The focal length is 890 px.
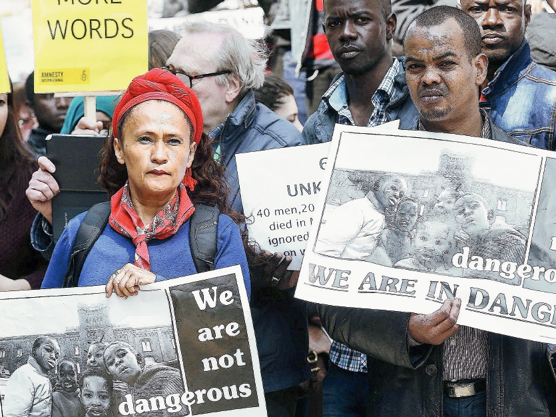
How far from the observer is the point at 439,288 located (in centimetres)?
288

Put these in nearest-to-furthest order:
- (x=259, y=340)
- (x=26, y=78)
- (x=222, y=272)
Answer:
(x=222, y=272), (x=259, y=340), (x=26, y=78)

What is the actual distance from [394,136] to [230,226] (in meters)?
0.65

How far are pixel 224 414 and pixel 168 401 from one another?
188 mm

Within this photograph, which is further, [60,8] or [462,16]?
[60,8]

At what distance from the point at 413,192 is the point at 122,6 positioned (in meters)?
1.98

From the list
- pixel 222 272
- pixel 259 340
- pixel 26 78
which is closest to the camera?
pixel 222 272

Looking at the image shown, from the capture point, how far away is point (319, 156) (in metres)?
3.63

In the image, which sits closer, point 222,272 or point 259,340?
point 222,272

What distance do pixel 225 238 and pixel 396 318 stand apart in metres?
0.64

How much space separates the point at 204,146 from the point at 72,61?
3.86ft

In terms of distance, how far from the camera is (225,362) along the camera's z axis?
293 centimetres

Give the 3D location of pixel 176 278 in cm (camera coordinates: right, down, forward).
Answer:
(-34, 23, 292)

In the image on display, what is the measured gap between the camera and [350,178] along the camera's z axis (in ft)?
9.84

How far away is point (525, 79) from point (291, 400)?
1.75 metres

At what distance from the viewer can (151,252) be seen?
3.00m

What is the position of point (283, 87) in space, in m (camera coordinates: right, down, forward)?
(0.03, -0.77, 5.68)

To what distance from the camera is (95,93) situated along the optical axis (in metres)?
4.27

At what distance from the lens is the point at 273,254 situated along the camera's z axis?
3.60m

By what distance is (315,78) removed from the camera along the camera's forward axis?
6.04 metres

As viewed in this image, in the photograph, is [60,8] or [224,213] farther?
[60,8]

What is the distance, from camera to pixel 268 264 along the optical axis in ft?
11.8

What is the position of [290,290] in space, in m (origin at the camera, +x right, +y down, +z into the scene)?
(0.05, 0.36, 3.87)
